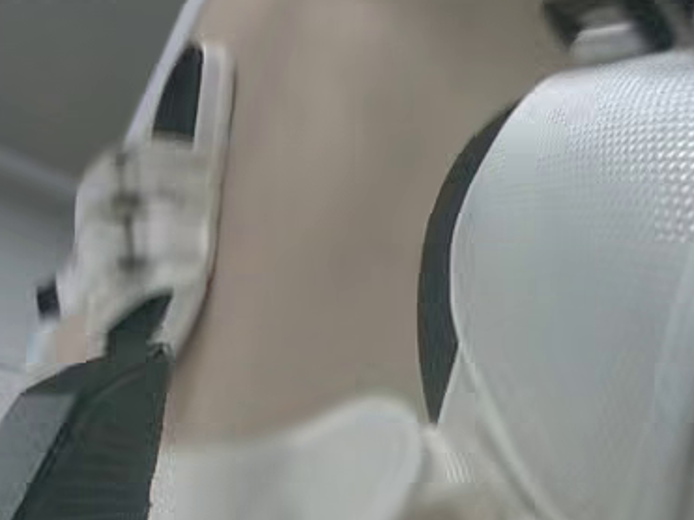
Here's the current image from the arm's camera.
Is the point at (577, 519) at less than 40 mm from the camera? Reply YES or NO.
NO
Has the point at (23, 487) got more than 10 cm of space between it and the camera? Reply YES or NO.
NO
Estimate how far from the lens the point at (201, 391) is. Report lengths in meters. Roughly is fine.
0.36 m
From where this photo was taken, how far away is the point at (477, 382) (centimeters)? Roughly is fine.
13 cm
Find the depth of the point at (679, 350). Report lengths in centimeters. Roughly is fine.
8 cm
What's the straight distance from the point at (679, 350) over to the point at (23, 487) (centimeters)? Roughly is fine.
7 cm
